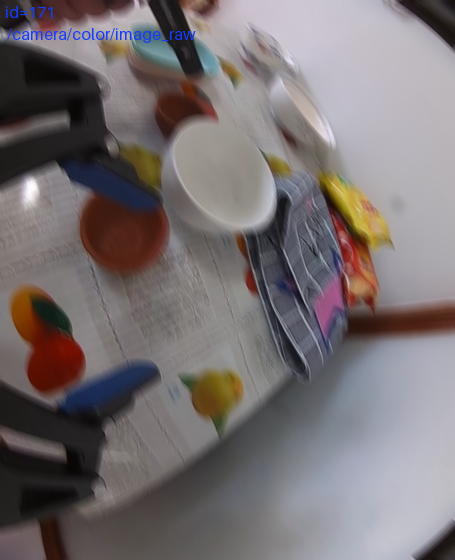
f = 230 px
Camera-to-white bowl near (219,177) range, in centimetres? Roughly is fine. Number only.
24

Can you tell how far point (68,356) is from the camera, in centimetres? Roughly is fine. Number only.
14

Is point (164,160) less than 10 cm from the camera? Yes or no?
No

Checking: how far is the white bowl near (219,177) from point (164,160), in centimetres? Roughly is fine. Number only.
8

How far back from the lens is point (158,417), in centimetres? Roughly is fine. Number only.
18

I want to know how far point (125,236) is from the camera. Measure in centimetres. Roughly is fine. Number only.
17

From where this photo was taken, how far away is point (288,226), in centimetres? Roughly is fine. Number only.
25

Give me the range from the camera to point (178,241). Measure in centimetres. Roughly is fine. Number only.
22

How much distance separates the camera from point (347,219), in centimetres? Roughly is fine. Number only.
39

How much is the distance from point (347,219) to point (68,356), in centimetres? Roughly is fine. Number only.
46

